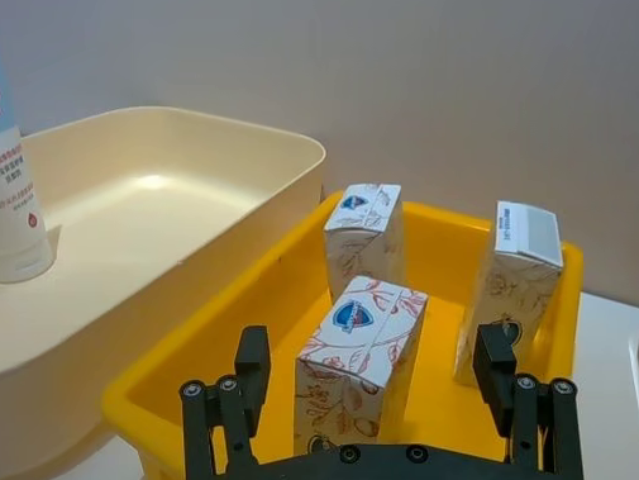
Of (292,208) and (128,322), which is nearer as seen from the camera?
(128,322)

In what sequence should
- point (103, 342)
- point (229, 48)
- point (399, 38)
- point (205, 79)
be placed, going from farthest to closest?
point (205, 79), point (229, 48), point (399, 38), point (103, 342)

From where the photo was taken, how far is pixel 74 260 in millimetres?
421

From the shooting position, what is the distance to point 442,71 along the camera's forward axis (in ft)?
1.223

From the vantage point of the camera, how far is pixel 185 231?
1.516 feet

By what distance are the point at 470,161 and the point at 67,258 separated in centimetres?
34.1

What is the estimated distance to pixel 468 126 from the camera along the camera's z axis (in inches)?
15.05

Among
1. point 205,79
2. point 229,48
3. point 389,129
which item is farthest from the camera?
point 205,79

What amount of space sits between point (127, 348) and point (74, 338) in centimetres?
3.8

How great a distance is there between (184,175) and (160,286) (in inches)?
11.44

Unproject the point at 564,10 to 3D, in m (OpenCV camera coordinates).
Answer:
(0.161, -0.150, 0.316)

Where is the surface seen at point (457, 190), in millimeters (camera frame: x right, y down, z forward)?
(116, -41, 412)

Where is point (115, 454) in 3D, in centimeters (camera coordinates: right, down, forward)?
(-10.7, 11.3, 26.5)

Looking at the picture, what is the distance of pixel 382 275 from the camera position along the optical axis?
0.897ft

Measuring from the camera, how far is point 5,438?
231mm

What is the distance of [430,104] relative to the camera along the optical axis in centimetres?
38.9

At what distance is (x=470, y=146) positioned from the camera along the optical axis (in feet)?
1.275

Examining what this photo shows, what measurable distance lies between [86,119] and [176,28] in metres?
0.122

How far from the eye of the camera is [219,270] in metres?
0.316

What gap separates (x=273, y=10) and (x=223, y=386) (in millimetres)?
359

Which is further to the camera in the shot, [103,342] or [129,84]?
[129,84]

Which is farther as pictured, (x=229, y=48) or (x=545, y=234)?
(x=229, y=48)

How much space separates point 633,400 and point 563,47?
0.234 metres
